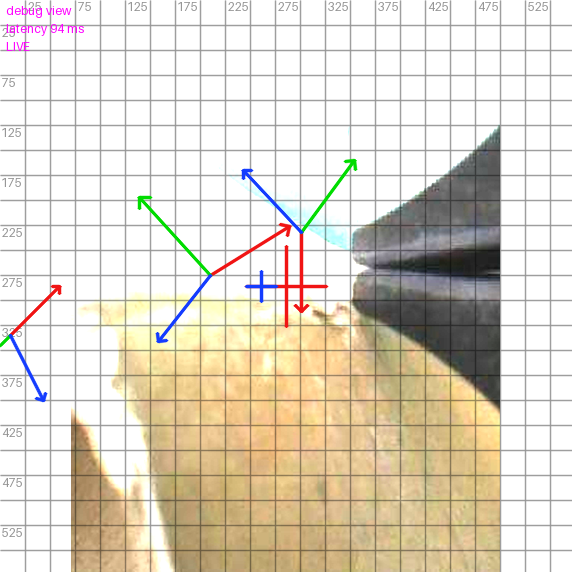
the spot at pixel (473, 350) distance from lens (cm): 8.5
